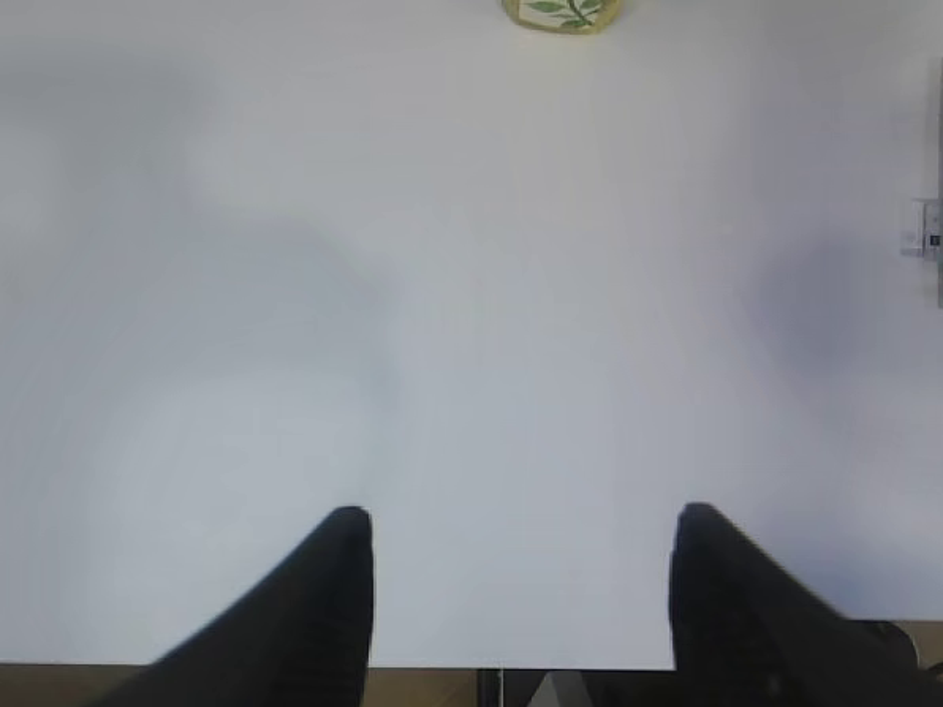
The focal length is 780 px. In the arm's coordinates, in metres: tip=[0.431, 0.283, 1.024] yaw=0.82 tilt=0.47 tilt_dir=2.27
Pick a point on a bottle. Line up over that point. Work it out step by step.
Bottle: at (564, 22)
Where the gripper would land: (481, 471)
Gap right in the picture: about 0.038 m
Gap up in the picture: about 0.222 m
Picture right, in the arm's axes = (cos(yaw), sin(yaw)) = (cos(0.82), sin(0.82)) = (0.682, 0.731)
Picture up, in the arm's axes = (-sin(yaw), cos(yaw)) = (-0.731, 0.682)
Move = gap right * picture right + gap up * picture up = 0.038 * (0.682, 0.731) + 0.222 * (-0.731, 0.682) = (-0.136, 0.179) m
Goal = tip + move = (0.431, 0.283) + (-0.136, 0.179) = (0.295, 0.462) m
Length of the move = sqrt((-0.136)^2 + 0.179^2) = 0.225 m
Lined up already (within 0.02 m)? 0.225 >= 0.02, so no
